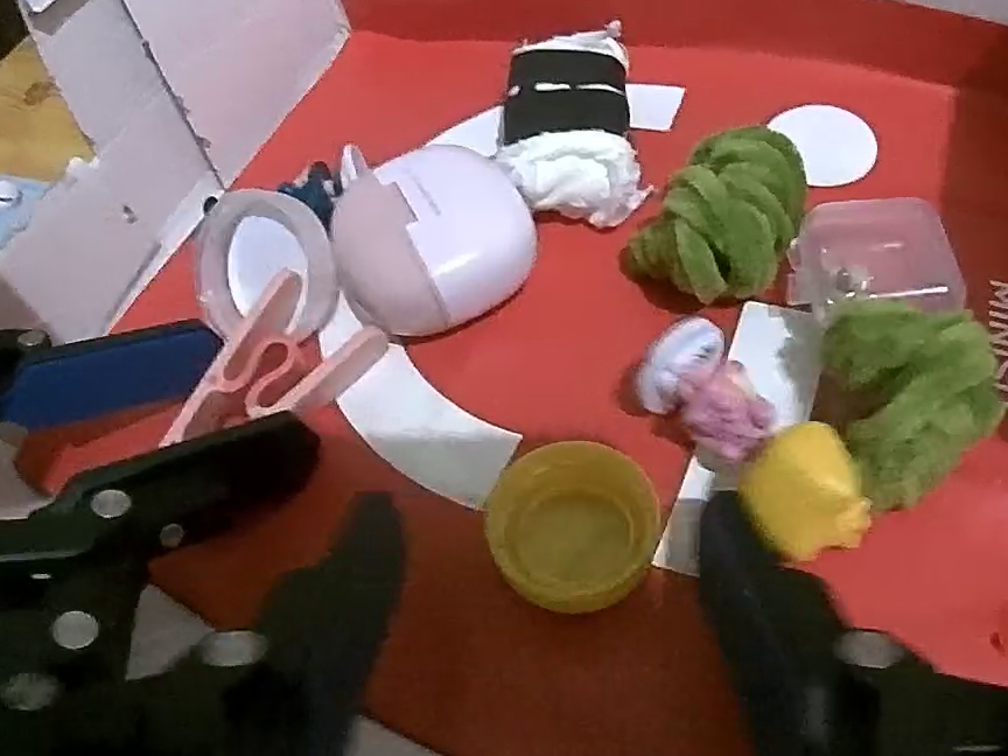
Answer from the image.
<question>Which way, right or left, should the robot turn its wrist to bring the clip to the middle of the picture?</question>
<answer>Left.</answer>
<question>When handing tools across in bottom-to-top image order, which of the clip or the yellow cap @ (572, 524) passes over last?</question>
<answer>The clip.</answer>
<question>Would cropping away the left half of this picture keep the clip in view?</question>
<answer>No.</answer>
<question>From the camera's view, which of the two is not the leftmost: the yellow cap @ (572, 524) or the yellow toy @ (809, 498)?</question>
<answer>The yellow toy.</answer>
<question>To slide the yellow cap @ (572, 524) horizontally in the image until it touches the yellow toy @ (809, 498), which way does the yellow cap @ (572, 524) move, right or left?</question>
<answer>Right.</answer>
